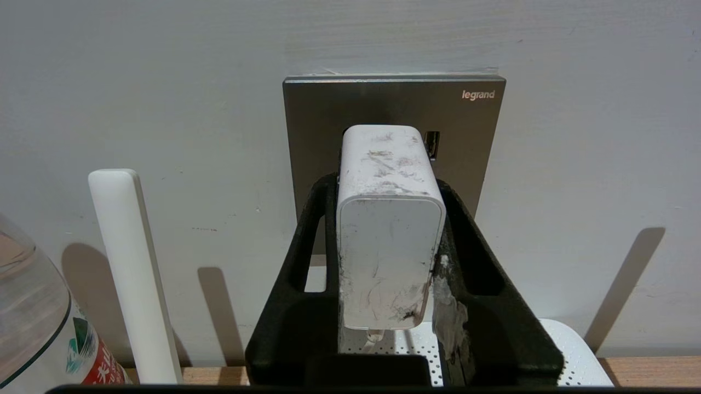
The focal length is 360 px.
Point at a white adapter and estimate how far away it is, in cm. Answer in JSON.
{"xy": [390, 209], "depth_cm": 9.7}
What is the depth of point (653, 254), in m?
0.196
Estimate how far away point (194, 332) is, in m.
0.223
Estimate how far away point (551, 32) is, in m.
0.133
